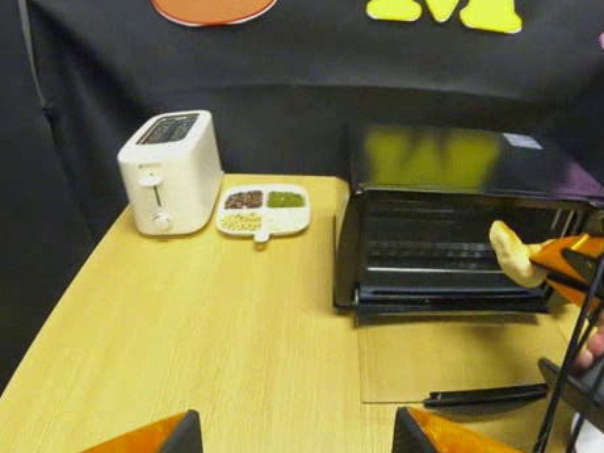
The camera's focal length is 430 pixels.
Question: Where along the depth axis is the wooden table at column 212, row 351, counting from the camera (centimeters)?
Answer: 44.0 cm.

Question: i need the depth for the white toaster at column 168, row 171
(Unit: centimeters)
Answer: 55.2 cm.

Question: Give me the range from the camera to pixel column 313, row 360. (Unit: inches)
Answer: 17.2 in.

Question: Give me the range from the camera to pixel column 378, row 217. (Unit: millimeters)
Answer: 412 mm.

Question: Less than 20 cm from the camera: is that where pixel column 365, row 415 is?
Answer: Nope.

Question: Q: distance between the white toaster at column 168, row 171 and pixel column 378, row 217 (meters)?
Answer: 0.304 m.

